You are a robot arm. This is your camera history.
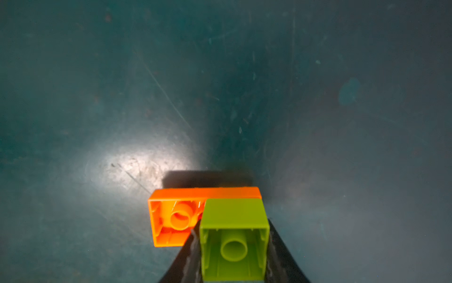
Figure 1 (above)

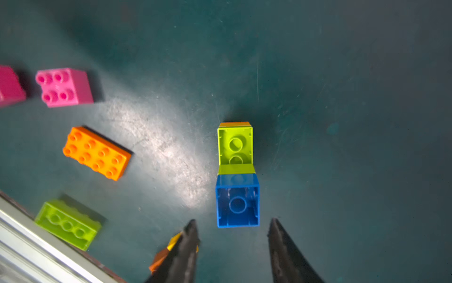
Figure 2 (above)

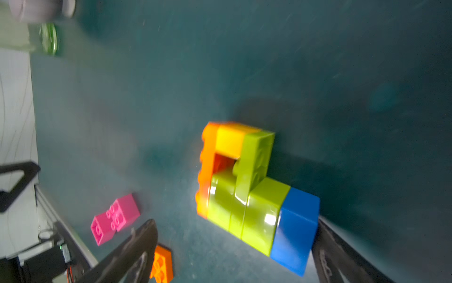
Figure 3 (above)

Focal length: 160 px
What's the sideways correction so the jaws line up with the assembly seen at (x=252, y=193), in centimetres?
Right: 1.2 cm
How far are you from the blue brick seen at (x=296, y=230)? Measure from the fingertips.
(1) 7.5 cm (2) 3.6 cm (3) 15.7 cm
2
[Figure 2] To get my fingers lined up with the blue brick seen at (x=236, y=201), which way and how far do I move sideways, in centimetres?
Right: 0.4 cm
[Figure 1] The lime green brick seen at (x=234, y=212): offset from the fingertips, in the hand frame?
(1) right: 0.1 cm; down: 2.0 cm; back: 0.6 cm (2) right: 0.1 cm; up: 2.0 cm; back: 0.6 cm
2
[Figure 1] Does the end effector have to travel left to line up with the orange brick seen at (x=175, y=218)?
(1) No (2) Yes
2
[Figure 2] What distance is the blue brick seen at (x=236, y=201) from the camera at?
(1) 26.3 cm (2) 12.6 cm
2
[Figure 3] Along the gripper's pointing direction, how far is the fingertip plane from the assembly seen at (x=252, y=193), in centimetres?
0.8 cm
